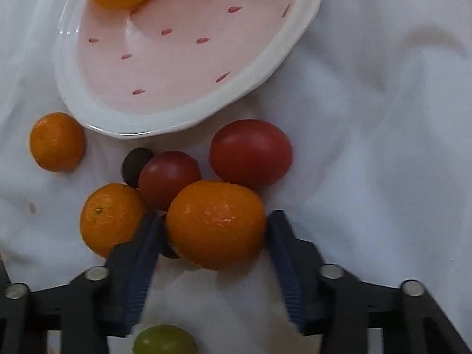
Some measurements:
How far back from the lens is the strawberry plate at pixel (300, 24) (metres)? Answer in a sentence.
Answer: In camera coordinates, the strawberry plate at pixel (300, 24) has a depth of 0.111 metres.
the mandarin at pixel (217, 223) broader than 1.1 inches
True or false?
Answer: true
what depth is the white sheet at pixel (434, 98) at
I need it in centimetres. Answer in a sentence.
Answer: The distance between the lens and the white sheet at pixel (434, 98) is 9.6 centimetres.
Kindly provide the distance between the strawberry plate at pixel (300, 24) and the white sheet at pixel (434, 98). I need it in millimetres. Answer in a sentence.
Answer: The distance from the strawberry plate at pixel (300, 24) to the white sheet at pixel (434, 98) is 69 millimetres.
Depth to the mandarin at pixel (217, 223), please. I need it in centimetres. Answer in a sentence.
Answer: The distance between the lens and the mandarin at pixel (217, 223) is 10.5 centimetres.
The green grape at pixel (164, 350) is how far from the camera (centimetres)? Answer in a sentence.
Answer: The estimated depth of the green grape at pixel (164, 350) from the camera is 11.3 centimetres.
